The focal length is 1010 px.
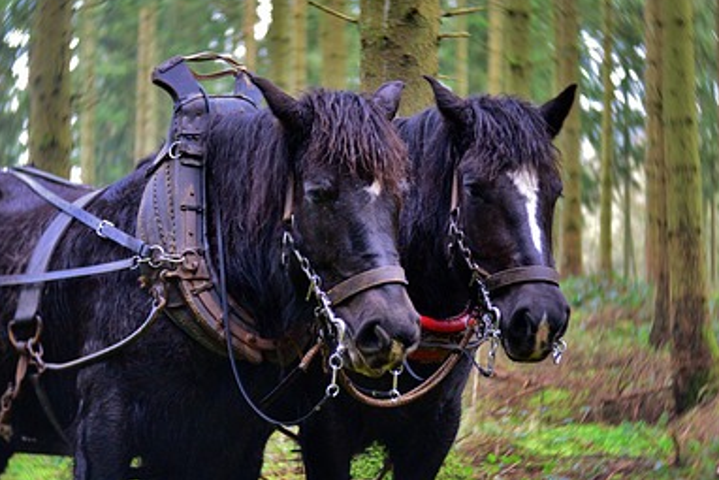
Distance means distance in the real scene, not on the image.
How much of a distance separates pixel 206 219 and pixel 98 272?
0.47 metres

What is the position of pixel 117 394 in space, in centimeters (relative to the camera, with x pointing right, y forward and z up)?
(-89, 368, -57)

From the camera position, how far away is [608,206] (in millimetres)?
18861

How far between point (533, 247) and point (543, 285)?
163 mm

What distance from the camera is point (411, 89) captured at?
18.4 feet

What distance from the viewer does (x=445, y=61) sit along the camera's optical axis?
68.8 ft

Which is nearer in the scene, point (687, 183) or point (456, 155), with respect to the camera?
point (456, 155)

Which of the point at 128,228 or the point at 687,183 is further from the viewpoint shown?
the point at 687,183

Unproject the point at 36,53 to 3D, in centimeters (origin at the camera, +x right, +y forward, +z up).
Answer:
(-238, 746, 137)

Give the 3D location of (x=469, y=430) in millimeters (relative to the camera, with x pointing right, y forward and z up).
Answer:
(701, 6370, -1211)

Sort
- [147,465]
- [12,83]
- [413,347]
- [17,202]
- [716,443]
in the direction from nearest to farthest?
[413,347]
[147,465]
[17,202]
[716,443]
[12,83]

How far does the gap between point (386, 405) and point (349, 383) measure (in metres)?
0.20

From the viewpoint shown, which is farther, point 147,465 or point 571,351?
point 571,351

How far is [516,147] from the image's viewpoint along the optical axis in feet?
12.9

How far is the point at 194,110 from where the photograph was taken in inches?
160

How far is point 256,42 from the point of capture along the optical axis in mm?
16126

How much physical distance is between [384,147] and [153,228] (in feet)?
3.10

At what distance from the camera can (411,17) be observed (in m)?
5.64

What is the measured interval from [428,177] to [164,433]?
1476 mm

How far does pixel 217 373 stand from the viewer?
12.4ft

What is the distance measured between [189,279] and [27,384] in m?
1.06

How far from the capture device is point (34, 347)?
4.05 meters

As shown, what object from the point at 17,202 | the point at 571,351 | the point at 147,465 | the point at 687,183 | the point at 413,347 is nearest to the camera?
the point at 413,347
